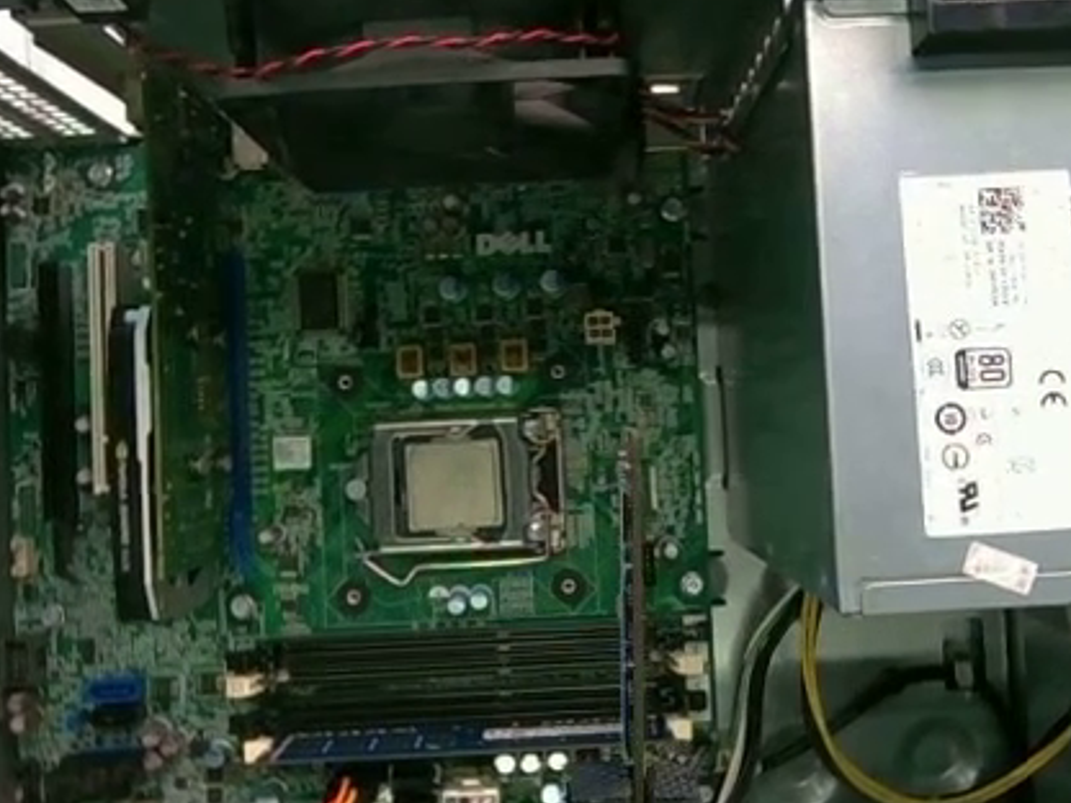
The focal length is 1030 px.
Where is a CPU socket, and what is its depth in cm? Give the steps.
Position in the image: (462, 485)
Opposite edges: (370, 487), (561, 480)
Span in pixels = √((561 - 370)² + (487 - 480)²) = 191 px
Real span ≈ 6.6 cm
Distance from the camera = focal length · real span / span in pixels = 1030 · 6.6 / 191 = 35.6 cm
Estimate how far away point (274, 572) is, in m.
0.354
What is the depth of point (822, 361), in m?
0.222
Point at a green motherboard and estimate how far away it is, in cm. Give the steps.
Position in the image: (359, 467)
Opposite edges: (12, 457), (700, 453)
Span in pixels = √((700 - 12)² + (457 - 453)²) = 688 px
Real span ≈ 24.1 cm
Distance from the camera = focal length · real span / span in pixels = 1030 · 24.1 / 688 = 36.1 cm
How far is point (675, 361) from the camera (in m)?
0.360
